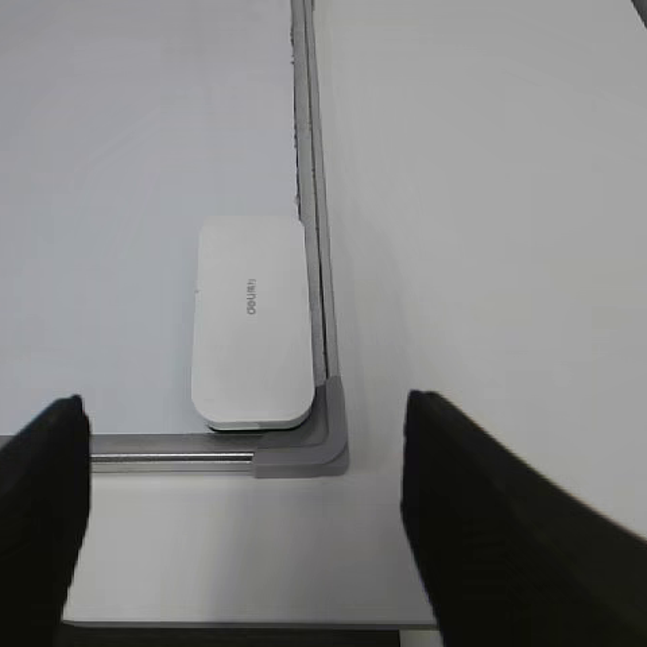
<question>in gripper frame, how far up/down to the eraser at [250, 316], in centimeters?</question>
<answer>7.8 centimeters down</answer>
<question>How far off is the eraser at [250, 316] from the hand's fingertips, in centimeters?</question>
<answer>22.5 centimeters</answer>
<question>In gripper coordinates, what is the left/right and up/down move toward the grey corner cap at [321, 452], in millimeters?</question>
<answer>41 millimeters right and 129 millimeters down</answer>
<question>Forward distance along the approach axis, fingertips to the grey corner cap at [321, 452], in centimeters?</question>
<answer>16.2 centimeters</answer>
